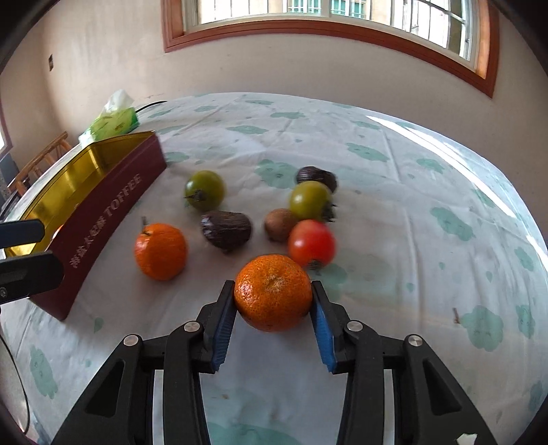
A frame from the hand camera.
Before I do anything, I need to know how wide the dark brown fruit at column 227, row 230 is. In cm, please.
3.4
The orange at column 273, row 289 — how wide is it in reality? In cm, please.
3.8
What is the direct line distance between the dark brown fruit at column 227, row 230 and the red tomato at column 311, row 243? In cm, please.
5.5
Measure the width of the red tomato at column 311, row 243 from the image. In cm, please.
3.1
